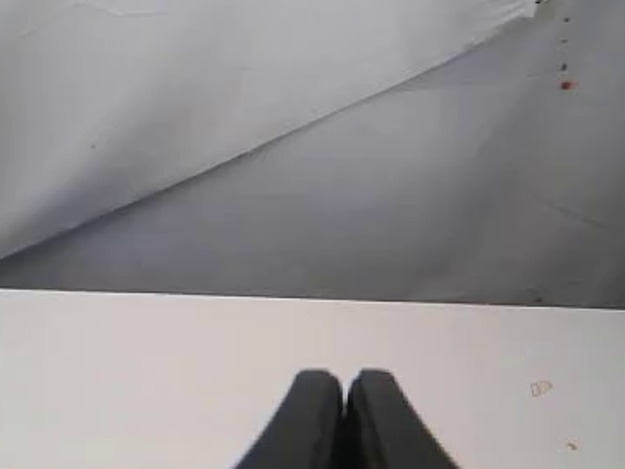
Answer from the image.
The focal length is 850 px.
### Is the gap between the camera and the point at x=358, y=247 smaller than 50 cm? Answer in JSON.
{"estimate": false}

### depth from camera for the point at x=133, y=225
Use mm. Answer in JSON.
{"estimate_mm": 807}

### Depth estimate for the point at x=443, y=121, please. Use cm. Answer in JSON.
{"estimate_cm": 72.9}

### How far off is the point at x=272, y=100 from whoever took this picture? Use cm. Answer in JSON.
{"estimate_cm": 73.9}

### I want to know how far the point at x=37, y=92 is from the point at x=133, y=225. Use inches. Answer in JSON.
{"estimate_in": 5.7}

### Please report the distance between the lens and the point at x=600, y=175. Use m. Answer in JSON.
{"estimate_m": 0.730}

